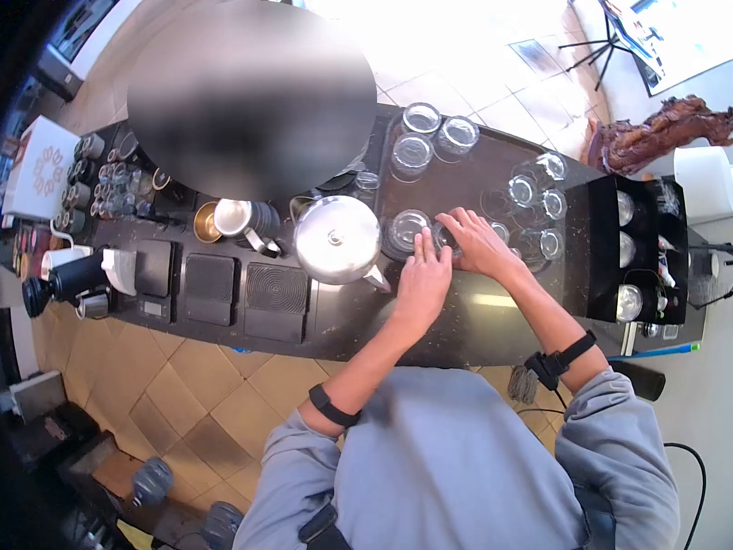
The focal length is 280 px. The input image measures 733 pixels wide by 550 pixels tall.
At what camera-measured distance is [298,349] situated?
1.916ft

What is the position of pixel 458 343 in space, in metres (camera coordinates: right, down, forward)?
(0.212, 0.161, 0.624)

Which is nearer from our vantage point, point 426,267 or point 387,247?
point 426,267

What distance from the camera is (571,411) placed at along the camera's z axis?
281 millimetres

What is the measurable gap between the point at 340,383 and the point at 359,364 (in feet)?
0.124

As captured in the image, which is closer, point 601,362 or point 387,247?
point 601,362

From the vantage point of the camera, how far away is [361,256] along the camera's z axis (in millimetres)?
384

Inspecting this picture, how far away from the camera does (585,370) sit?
0.300 m

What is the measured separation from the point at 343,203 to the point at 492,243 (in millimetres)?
238

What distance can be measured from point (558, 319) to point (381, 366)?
0.873ft

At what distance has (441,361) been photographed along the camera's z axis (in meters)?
0.610

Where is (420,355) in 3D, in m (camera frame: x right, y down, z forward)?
(0.116, 0.180, 0.604)

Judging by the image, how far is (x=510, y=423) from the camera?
0.282m

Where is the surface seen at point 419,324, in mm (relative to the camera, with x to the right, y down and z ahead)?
(74, 69, 387)

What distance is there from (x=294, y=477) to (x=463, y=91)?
2.000 metres

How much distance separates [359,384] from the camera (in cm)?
37.1

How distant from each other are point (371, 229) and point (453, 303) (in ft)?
1.142

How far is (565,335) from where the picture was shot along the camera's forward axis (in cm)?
33.1

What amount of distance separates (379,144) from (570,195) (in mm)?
568

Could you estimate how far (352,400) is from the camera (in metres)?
0.366
